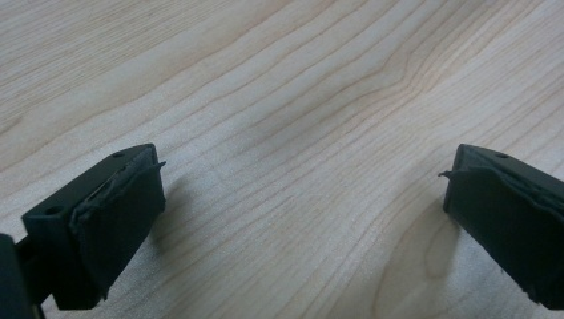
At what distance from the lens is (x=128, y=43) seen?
0.415 feet

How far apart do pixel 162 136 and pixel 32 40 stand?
3.10 inches

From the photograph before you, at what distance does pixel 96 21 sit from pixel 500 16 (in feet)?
0.619

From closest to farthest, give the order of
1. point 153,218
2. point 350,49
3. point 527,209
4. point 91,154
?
point 527,209, point 153,218, point 91,154, point 350,49

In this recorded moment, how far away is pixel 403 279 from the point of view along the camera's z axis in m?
0.094

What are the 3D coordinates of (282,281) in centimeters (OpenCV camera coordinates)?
(0.0, 3.9, 9.3)

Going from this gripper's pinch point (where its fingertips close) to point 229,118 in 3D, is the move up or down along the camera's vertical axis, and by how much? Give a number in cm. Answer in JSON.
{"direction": "up", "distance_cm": 1.8}

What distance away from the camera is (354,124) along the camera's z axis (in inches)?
4.49

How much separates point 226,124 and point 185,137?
0.016 meters

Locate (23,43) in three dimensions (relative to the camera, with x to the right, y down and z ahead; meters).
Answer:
(-0.113, -0.051, 0.125)

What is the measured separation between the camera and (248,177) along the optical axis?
4.14 inches

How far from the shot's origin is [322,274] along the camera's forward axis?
9.4cm

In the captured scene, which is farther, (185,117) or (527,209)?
(185,117)

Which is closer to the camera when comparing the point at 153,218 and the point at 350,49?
the point at 153,218

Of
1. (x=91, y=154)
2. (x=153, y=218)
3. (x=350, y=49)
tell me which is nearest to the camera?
(x=153, y=218)

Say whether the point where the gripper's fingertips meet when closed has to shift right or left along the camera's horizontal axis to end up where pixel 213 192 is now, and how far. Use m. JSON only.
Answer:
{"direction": "left", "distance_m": 0.034}

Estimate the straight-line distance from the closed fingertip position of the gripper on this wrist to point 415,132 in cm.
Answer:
4.5

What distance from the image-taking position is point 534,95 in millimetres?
120

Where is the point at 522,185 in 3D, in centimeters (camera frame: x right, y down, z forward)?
(5.5, 0.6, 6.5)

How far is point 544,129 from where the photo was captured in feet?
0.376

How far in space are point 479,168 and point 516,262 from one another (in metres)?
0.024

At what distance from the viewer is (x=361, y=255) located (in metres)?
0.096

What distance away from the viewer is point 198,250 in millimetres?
96

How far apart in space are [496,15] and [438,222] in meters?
0.109

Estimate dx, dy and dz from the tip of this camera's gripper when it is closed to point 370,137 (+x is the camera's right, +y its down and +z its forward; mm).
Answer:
(24, -11, 0)

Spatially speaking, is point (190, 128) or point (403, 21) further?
point (403, 21)
